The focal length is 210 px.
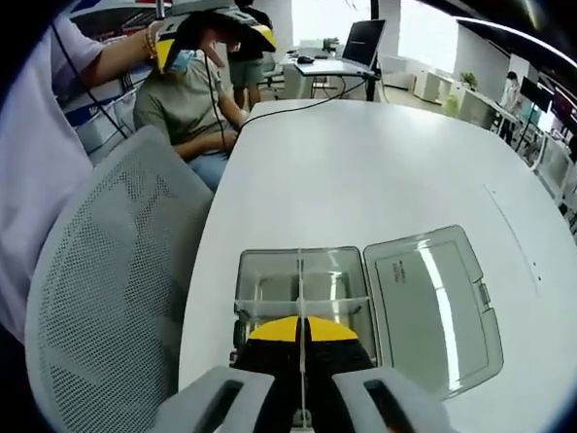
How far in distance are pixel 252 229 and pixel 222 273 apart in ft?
0.24

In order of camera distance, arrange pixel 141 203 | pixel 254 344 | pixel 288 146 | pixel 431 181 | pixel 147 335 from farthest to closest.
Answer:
pixel 288 146 > pixel 431 181 > pixel 141 203 > pixel 147 335 > pixel 254 344

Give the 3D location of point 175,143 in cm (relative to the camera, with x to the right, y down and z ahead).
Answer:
(-52.3, -34.2, 80.3)

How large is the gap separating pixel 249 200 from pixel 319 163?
0.14 meters

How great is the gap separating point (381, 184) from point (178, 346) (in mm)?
389

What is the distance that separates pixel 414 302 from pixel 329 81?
13.237 ft

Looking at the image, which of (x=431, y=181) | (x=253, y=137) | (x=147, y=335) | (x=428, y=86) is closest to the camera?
(x=147, y=335)

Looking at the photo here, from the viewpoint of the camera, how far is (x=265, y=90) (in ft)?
11.28

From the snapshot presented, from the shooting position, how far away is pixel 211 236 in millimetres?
268

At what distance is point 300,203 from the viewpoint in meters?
0.30

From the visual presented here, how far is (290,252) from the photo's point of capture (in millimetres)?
194

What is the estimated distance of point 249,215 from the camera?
289 mm

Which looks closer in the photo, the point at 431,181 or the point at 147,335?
the point at 147,335

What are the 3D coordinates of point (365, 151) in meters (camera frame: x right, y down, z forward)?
(0.157, -0.135, 0.386)

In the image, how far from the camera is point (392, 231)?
0.831ft

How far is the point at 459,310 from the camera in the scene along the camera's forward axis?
0.12 meters

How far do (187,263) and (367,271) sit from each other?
231 mm

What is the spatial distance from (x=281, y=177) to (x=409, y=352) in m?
0.30

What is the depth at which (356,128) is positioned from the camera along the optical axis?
46.0cm

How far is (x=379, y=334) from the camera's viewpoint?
0.448 ft

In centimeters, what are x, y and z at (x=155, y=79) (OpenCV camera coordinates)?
(-55.3, -57.7, 57.4)

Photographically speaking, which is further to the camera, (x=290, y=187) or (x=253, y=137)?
(x=253, y=137)
